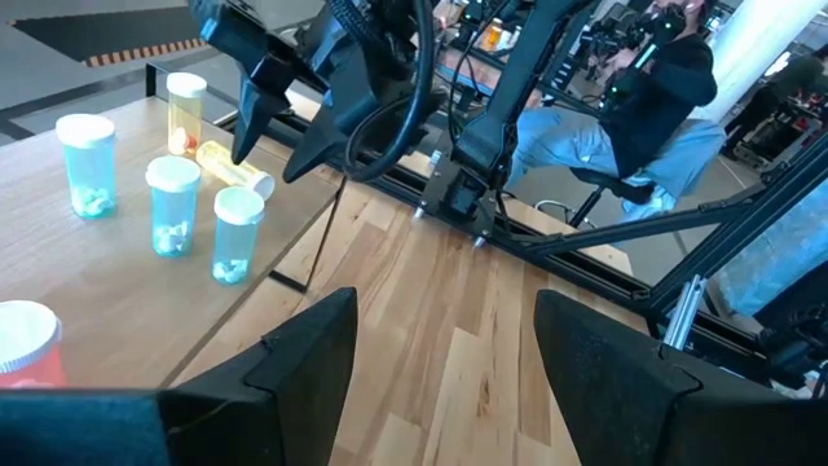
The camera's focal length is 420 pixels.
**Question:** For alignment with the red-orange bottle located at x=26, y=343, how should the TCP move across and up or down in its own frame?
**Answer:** 15.0 centimeters to the left / 3.1 centimeters down

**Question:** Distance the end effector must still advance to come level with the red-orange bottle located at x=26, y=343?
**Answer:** 2.9 centimeters

